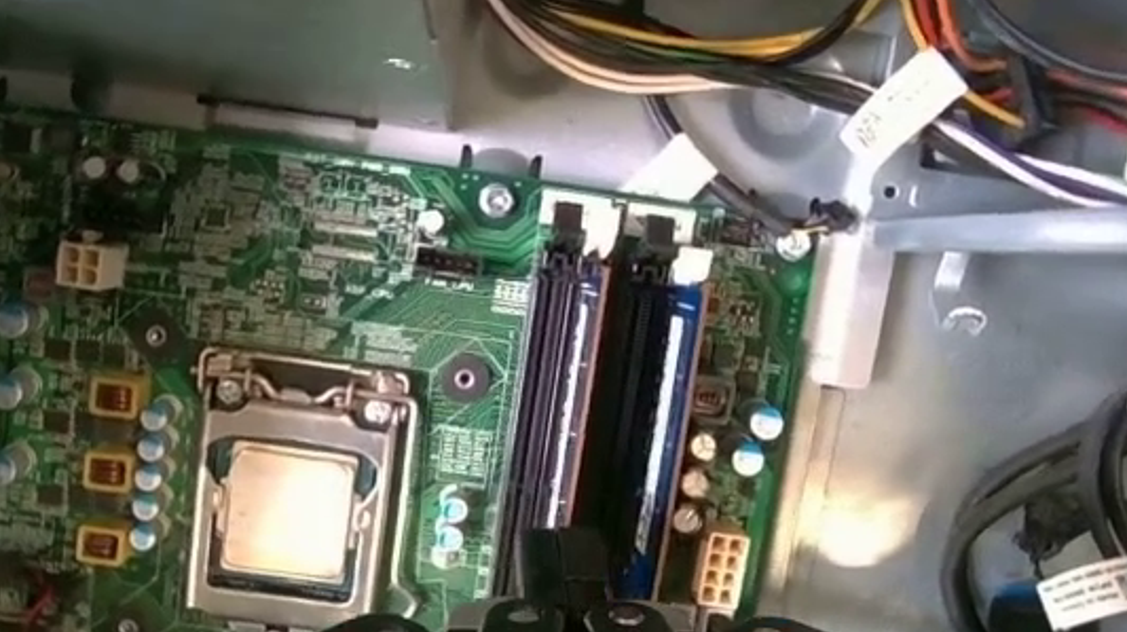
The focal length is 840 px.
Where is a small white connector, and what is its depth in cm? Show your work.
Location: (89, 267)
Edge pixels: (87, 291), (94, 238)
Size in the image = √((94 - 87)² + (291 - 238)²) = 53 px
True size ≈ 1.2 cm
Depth = focal length · true size / size in the image = 840 · 1.2 / 53 = 19.0 cm
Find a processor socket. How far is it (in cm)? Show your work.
Location: (309, 438)
Edge pixels: (299, 626), (312, 360)
Size in the image = √((312 - 299)² + (626 - 360)²) = 266 px
True size ≈ 6.6 cm
Depth = focal length · true size / size in the image = 840 · 6.6 / 266 = 20.8 cm
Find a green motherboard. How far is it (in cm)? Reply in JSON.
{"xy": [102, 337], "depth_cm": 20.0}
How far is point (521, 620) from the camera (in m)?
0.124
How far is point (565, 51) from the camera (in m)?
0.188
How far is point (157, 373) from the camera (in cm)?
20.1
